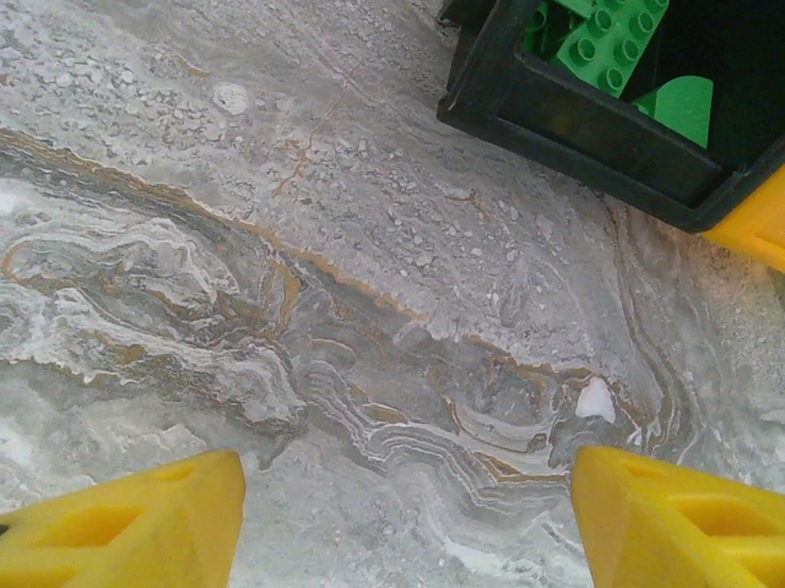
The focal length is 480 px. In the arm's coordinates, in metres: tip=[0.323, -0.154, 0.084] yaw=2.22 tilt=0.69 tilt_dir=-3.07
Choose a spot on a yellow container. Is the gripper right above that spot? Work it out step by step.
Yellow container: pixel (751, 232)
Spot straight below the gripper: (318, 425)
Error right in the image ≈ 0.160 m
Error up in the image ≈ 0.070 m
Image right, in the arm's axes = (cos(yaw), sin(yaw)) = (cos(2.22), sin(2.22)) = (-0.605, 0.797)
Image up, in the arm's axes = (-sin(yaw), cos(yaw)) = (-0.797, -0.605)
Move = error right × image right + error up × image up = 0.160 × (-0.605, 0.797) + 0.070 × (-0.797, -0.605) = (-0.153, 0.085) m
Target = tip + move = (0.323, -0.154) + (-0.153, 0.085) = (0.170, -0.069) m
Distance to move = √((-0.153)² + 0.085²) = 0.175 m
Lined up (within 0.02 m)? 0.175 ≥ 0.02, so no
